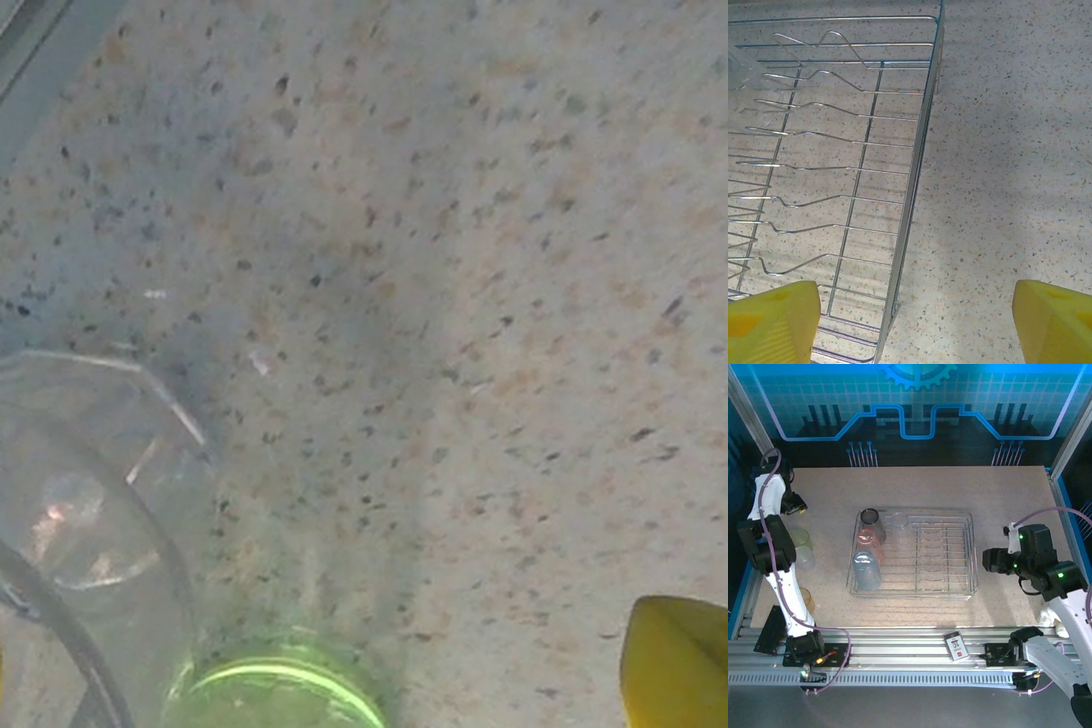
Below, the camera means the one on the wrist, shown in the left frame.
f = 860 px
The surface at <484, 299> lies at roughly 17.3 cm from the camera.
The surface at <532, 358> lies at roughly 17.6 cm from the camera.
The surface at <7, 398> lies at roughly 18.0 cm from the camera.
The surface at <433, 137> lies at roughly 16.6 cm from the camera.
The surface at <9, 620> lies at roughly 19.3 cm from the camera.
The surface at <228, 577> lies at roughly 19.2 cm from the camera.
